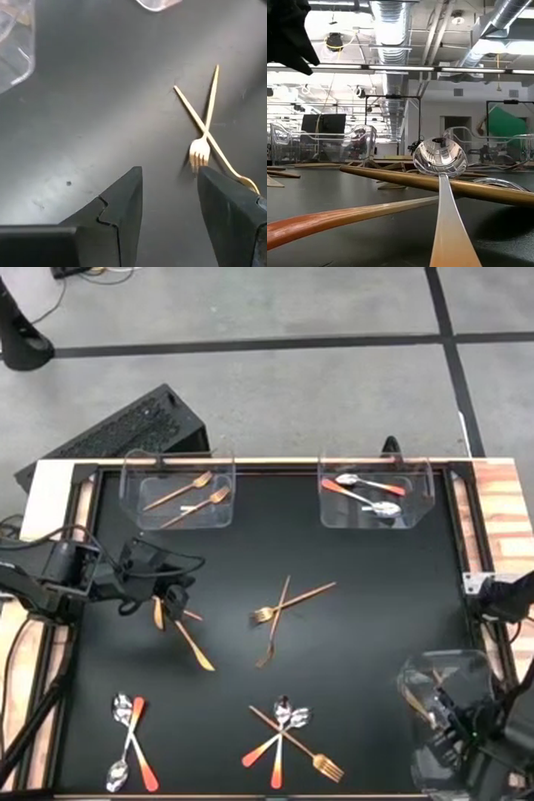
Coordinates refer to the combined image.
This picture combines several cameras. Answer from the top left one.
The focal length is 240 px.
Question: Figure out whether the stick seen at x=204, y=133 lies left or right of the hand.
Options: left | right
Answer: right

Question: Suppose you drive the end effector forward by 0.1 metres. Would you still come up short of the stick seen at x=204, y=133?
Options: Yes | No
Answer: Yes

